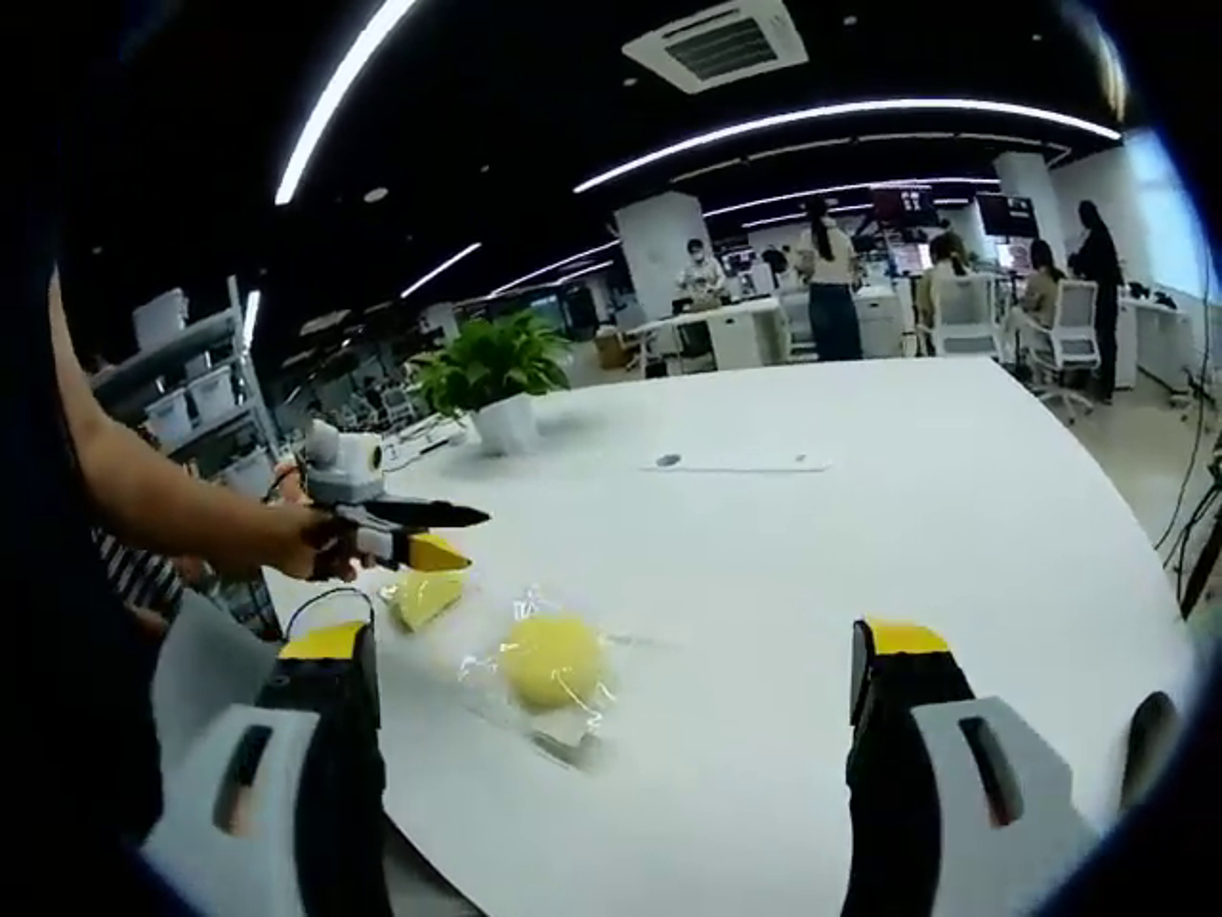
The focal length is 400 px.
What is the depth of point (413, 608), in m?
0.383
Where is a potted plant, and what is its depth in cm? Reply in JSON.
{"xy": [485, 377], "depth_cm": 83.3}
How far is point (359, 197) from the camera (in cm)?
246.8
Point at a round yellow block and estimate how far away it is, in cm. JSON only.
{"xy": [548, 654], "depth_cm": 27.4}
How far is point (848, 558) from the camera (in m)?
0.323
